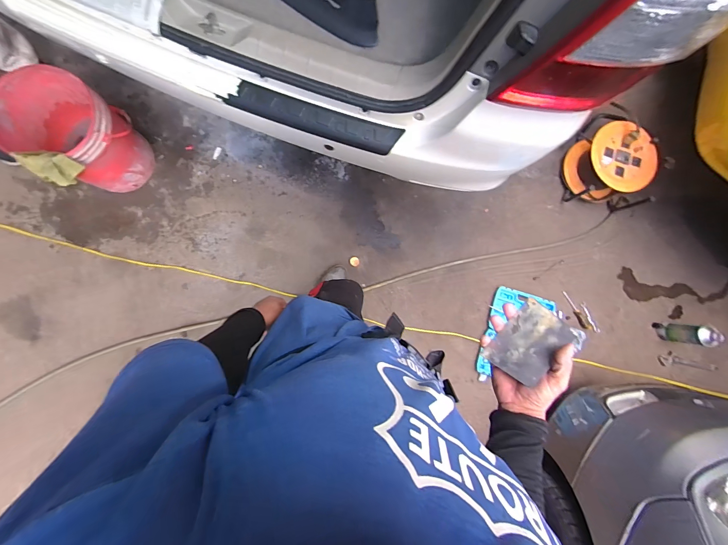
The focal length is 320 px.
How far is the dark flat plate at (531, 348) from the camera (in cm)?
48.2
